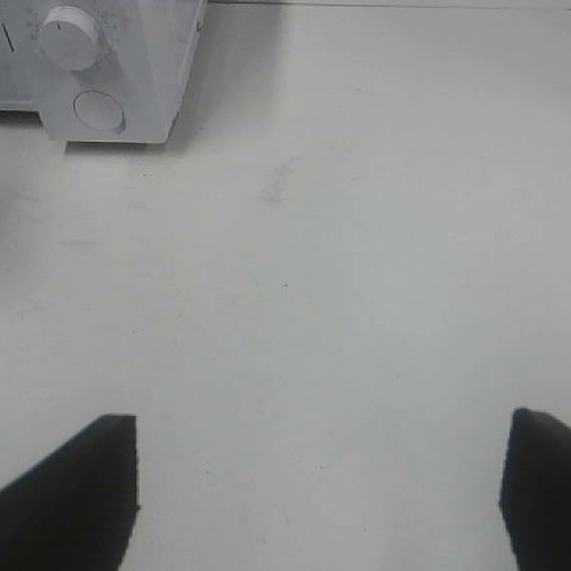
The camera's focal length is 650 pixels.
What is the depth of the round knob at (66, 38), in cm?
40.5
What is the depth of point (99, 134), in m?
0.51
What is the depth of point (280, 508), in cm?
35.3
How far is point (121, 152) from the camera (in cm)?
53.0
